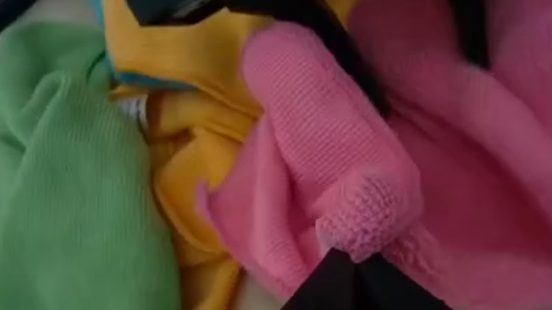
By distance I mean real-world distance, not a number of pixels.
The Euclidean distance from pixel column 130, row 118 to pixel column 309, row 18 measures 108 millimeters.
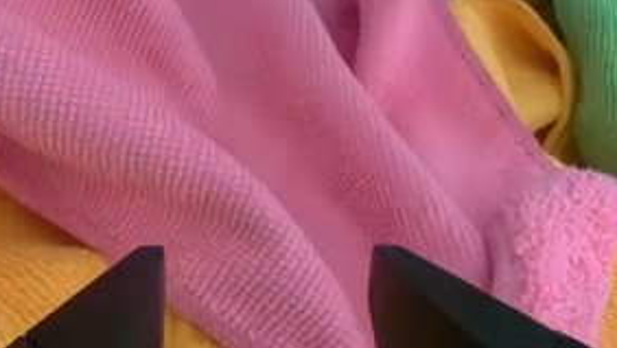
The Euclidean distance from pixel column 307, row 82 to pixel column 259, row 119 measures 16 millimeters.
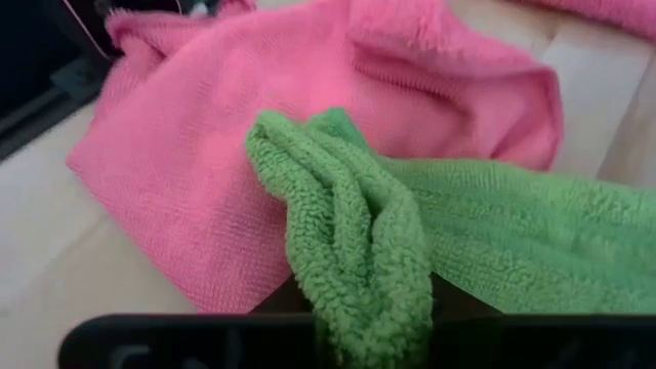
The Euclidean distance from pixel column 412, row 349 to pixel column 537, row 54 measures 169 millimeters.
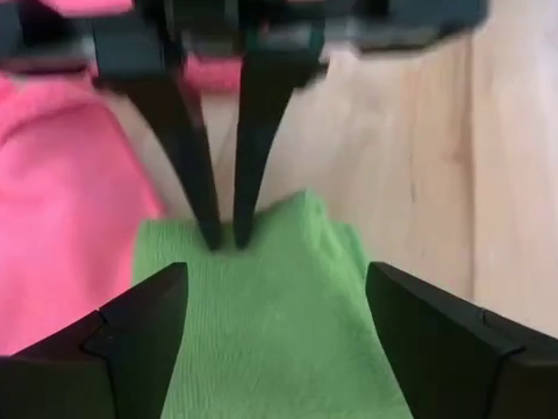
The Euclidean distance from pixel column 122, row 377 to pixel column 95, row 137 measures 172 millimeters.
